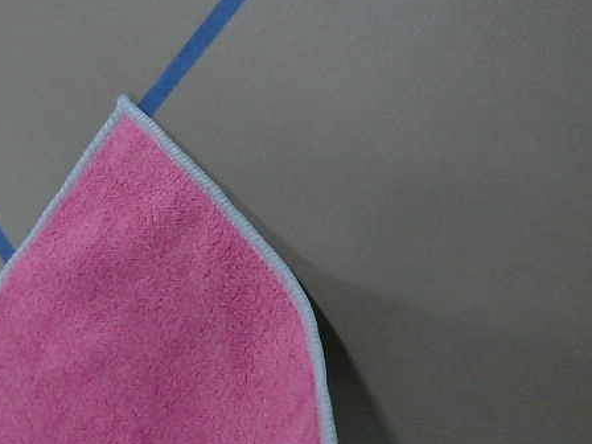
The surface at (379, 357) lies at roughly 24.3 centimeters from the camera.
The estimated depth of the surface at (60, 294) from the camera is 30.8 centimeters.
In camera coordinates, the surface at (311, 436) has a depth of 24.4 centimeters.
